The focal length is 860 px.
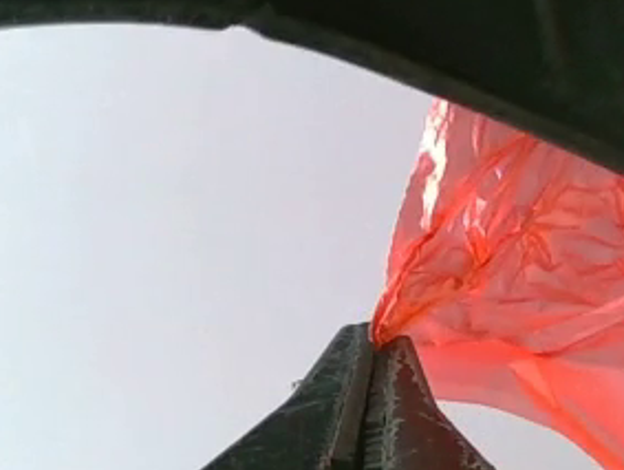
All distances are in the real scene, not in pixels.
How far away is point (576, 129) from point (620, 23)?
0.016 m

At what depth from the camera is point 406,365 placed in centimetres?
12.4

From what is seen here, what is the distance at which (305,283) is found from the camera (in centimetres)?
56.9

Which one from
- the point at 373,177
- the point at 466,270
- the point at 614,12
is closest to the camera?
the point at 614,12

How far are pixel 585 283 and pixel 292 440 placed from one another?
0.071 m

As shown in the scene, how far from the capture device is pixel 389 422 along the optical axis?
10.2 cm

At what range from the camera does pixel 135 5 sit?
0.327ft

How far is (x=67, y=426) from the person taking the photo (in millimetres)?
596

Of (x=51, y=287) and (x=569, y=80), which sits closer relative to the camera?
(x=569, y=80)

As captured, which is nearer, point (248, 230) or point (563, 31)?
point (563, 31)

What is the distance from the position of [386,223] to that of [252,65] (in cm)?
13.6

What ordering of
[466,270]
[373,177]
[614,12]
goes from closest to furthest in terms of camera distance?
1. [614,12]
2. [466,270]
3. [373,177]

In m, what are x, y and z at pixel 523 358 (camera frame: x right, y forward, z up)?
(0.037, 0.148, -0.022)

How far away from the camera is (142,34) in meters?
0.574

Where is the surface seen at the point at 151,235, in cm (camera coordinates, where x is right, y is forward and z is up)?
(-10.3, 57.8, 0.0)

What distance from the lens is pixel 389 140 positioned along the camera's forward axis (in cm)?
56.0

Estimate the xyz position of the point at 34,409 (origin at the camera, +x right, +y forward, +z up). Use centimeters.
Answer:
(-18.1, 59.8, -11.5)

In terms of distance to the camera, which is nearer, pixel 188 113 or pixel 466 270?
pixel 466 270

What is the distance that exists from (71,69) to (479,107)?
498 millimetres

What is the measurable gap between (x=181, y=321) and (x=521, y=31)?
0.485 metres

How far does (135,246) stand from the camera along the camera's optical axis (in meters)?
0.580

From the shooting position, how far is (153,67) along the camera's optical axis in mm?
574

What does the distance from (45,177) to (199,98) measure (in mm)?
113
